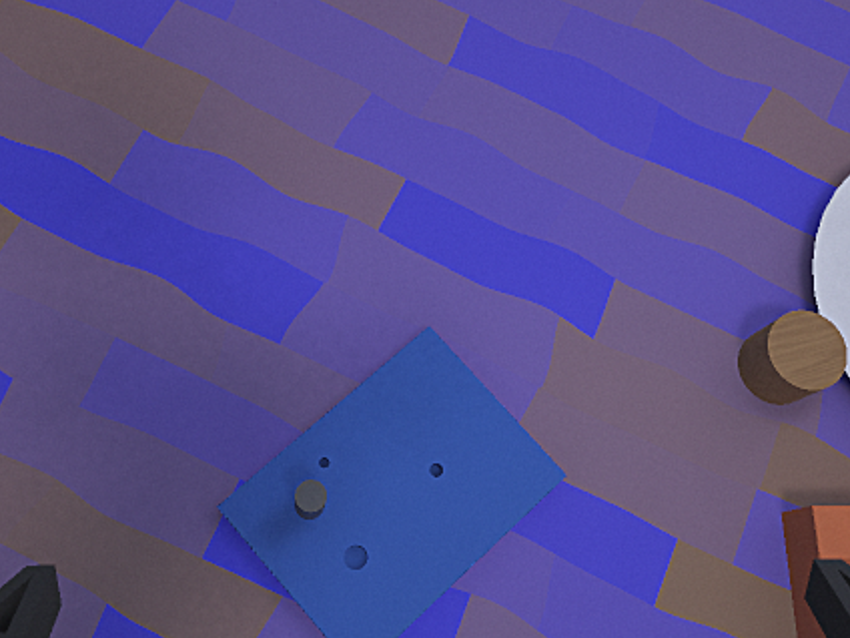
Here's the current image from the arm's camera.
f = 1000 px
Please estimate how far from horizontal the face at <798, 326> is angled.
0 degrees
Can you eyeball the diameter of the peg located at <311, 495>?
14mm
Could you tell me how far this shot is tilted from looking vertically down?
18 degrees
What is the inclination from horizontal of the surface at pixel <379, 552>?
0 degrees
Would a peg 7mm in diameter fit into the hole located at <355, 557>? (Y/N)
Y
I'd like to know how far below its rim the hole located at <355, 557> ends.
5mm
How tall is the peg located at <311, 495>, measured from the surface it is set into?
34mm
